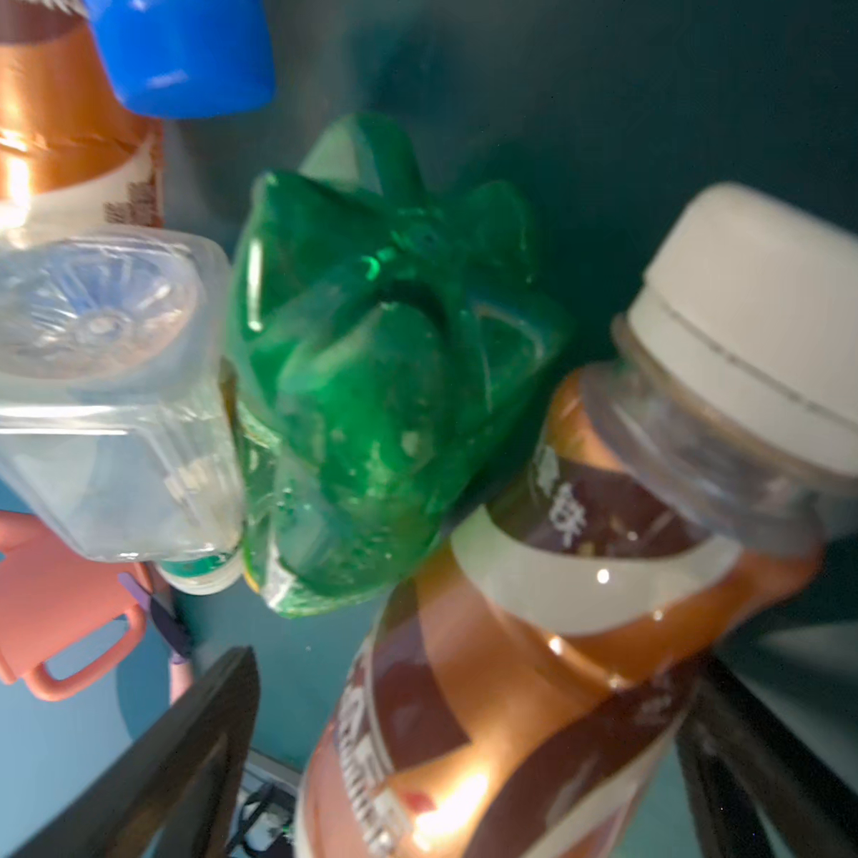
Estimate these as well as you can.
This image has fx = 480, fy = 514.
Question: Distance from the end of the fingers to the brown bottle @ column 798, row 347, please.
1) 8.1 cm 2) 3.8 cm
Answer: 1

